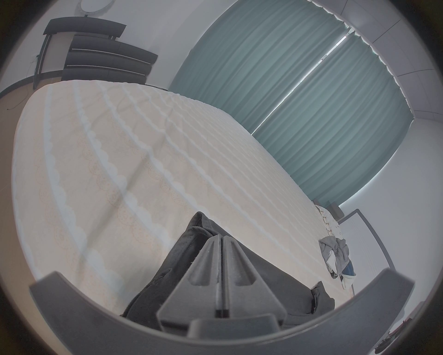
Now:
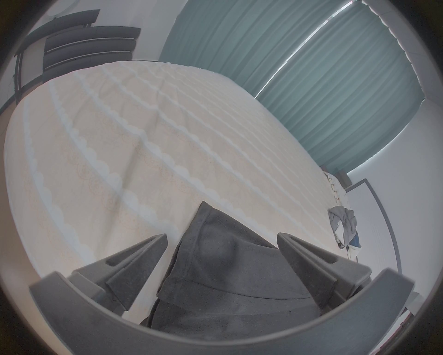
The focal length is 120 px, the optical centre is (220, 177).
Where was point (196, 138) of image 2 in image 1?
[194, 162]
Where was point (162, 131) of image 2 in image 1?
[166, 151]
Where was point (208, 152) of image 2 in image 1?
[203, 175]
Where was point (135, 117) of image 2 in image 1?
[145, 135]
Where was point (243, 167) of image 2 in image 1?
[233, 192]
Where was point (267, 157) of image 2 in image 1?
[258, 186]
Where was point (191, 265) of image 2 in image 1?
[176, 265]
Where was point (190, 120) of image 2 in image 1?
[191, 146]
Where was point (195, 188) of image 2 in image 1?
[188, 203]
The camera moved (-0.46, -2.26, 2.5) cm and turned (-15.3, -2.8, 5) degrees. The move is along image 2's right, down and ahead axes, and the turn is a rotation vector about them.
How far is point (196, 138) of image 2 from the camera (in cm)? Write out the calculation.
Match in image 1: (194, 162)
Lens distortion: small
Without the rotation = (194, 162) rotated by (15.3, 2.8, -5) degrees = (196, 130)
Parallax in y = 130 − 138 = -8 px, too small to triangulate
Depth by eye ≈ 22.8 cm
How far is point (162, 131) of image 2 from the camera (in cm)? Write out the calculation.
Match in image 1: (166, 151)
Lens distortion: too large to triangulate
Depth by eye ≈ 18.9 cm
